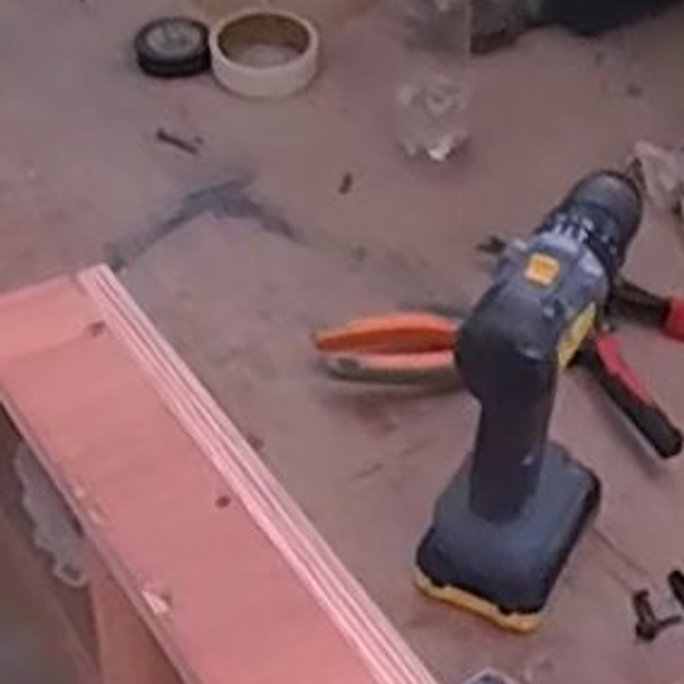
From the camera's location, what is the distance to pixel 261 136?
1115 millimetres

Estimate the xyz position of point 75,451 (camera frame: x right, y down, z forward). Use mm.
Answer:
(-118, 49, 644)

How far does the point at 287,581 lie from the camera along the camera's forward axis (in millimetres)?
591

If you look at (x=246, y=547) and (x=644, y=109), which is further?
(x=644, y=109)

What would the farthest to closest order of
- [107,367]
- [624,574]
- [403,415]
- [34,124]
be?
[34,124]
[403,415]
[624,574]
[107,367]

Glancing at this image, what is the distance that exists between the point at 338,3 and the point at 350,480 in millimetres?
597

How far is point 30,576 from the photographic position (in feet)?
5.705

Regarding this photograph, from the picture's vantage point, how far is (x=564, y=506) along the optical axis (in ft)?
2.534

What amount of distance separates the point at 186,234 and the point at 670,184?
357 mm

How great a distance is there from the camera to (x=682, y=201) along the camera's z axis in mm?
1037

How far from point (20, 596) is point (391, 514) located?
0.998 meters

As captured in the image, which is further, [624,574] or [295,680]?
[624,574]

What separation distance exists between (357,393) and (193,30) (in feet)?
1.374

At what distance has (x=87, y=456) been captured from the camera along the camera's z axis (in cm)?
64.2

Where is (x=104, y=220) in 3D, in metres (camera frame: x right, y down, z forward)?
(-0.180, -0.092, 1.109)

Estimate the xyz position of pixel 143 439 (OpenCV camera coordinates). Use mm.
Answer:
(-90, 45, 651)

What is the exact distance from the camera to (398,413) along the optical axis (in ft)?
2.931

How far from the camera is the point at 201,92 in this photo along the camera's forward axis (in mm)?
1156

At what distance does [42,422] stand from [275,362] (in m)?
0.297

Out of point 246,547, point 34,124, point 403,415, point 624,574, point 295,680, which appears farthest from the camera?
point 34,124

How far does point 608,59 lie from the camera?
3.855 ft

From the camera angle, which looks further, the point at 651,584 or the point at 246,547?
the point at 651,584

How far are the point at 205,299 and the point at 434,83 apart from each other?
0.915 ft
